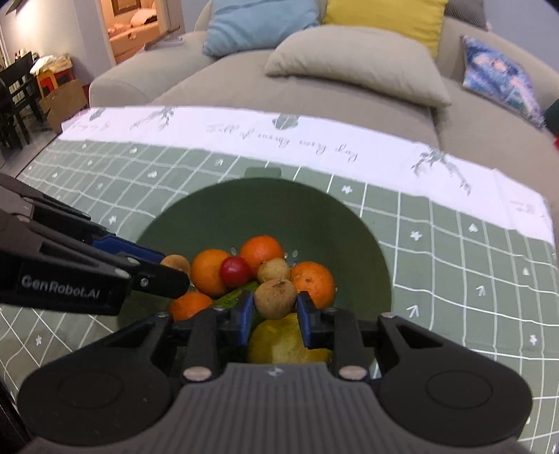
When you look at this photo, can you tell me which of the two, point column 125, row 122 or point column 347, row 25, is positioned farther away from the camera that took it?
Point column 347, row 25
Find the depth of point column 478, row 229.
Approx. 0.289 m
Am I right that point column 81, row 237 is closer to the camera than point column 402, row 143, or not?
Yes
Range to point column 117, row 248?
Approx. 0.145 m
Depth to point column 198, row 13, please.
Approx. 1.074 m
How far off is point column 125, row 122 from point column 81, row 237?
Approx. 0.523 m
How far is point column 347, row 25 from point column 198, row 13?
Approx. 0.926 m
